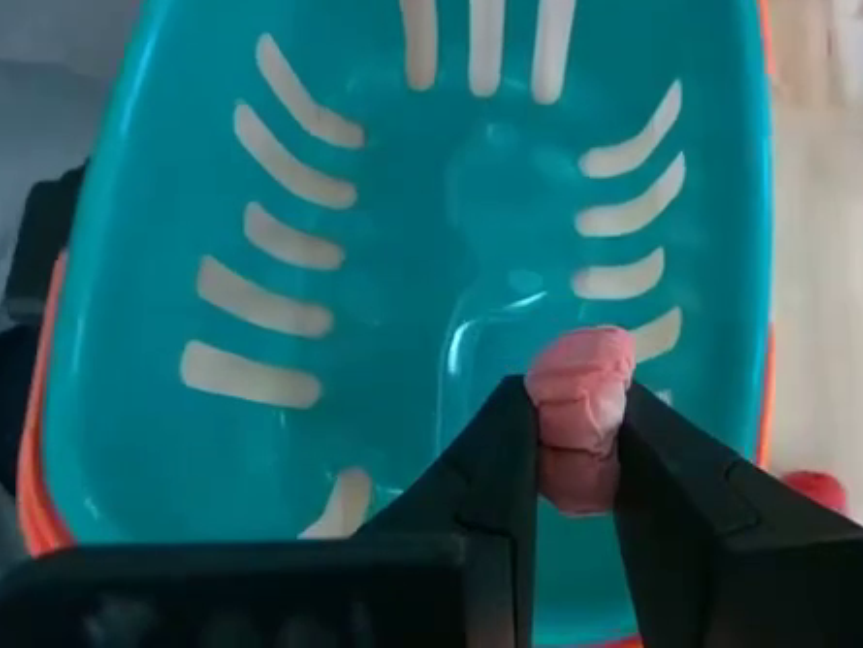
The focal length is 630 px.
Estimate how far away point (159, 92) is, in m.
0.159
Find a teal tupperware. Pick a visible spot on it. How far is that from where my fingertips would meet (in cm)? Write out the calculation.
Where the fingertips would meet: pixel (585, 401), depth ≈ 10.9 cm
Teal tupperware: pixel (431, 165), depth ≈ 25.7 cm
Forward = object depth − fingertip depth = 25.7 − 10.9 = 14.8 cm
Right of the fingertips ≈ -4.8 cm
Down from the fingertips ≈ -7.1 cm
Total distance = √(forward² + right² + down²) = √(14.8² + (-4.8)² + (-7.1)²) = 17.1 cm
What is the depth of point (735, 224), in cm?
16.2
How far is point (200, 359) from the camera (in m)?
0.189
